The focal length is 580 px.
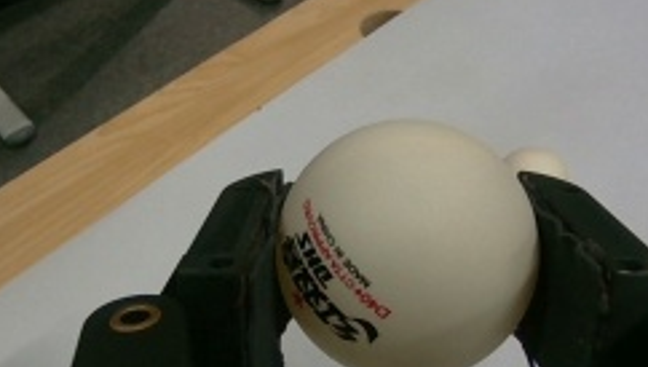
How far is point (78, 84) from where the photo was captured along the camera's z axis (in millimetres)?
1449

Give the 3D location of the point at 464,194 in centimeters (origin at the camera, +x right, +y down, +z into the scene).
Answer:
(2.0, 0.2, 8.0)

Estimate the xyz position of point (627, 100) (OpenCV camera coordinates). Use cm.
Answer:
(20.1, -5.5, 37.8)

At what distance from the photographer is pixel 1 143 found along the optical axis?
1351mm

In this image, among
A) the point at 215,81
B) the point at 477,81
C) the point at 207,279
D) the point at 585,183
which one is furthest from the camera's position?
the point at 215,81

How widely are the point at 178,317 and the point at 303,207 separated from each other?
0.026 m

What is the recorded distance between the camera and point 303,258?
3.41 inches

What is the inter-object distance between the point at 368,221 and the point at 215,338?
26 mm

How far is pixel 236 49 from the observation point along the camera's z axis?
483 mm

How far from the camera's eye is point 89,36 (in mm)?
1577

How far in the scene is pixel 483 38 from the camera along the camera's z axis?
16.99 inches

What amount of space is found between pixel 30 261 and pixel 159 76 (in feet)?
3.759

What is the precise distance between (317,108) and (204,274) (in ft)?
1.080

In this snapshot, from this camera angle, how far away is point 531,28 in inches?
17.18

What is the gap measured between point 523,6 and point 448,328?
43.1cm

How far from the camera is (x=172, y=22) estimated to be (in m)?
1.581

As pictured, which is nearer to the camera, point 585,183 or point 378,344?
point 378,344

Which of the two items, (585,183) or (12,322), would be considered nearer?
(12,322)

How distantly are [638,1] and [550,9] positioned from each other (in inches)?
2.75

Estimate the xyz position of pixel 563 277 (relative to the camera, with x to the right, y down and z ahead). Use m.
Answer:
(0.034, 0.013, 0.081)

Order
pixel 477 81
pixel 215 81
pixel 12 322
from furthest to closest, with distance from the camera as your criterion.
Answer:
pixel 215 81
pixel 477 81
pixel 12 322

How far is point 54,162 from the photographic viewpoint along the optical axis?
1.364ft

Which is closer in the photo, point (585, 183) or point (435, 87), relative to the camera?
point (585, 183)
